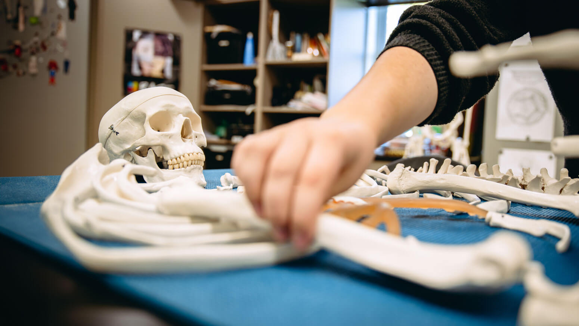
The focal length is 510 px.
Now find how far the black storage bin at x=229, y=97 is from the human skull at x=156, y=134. Approx. 1.89 meters
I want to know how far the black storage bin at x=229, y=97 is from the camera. Approx. 2.80 meters
